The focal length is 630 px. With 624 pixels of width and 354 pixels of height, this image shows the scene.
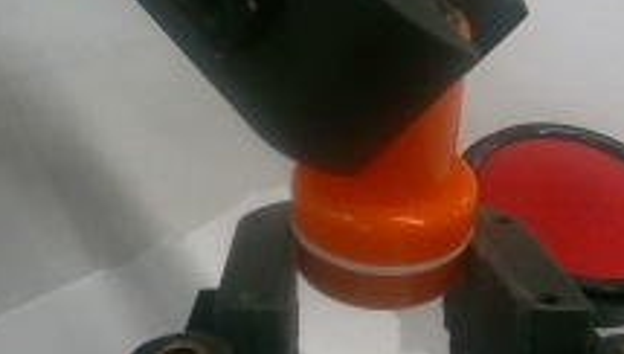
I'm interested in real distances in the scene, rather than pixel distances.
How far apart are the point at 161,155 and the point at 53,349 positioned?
0.072 meters

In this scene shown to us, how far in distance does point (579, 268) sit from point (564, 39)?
0.448 feet

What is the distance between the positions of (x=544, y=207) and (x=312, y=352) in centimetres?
7.8

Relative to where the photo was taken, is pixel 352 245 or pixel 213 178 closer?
pixel 352 245

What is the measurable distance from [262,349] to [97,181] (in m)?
0.136

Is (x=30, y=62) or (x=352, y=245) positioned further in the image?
(x=30, y=62)

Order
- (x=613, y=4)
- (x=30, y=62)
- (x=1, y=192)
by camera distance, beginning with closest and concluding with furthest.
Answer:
1. (x=1, y=192)
2. (x=30, y=62)
3. (x=613, y=4)

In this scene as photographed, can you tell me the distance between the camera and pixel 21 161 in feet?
0.645

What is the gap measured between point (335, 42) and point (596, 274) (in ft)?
0.402

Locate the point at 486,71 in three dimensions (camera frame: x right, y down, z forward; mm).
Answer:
(67, -40, 245)

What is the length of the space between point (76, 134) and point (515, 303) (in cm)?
17.0

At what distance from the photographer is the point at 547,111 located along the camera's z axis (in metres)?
0.228

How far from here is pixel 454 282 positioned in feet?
0.289

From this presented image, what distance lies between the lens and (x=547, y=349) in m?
0.070

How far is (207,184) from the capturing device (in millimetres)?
194

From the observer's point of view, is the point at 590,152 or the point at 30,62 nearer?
the point at 590,152

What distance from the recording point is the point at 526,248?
85mm

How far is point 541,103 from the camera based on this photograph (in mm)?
232

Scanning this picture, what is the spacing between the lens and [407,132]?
2.90 inches

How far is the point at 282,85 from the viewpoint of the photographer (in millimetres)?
72

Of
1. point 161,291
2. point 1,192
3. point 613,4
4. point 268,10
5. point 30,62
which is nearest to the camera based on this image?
point 268,10

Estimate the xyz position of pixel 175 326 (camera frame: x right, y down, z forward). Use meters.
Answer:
(-0.034, 0.038, 0.156)

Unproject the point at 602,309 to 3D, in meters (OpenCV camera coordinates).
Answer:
(0.073, 0.033, 0.156)
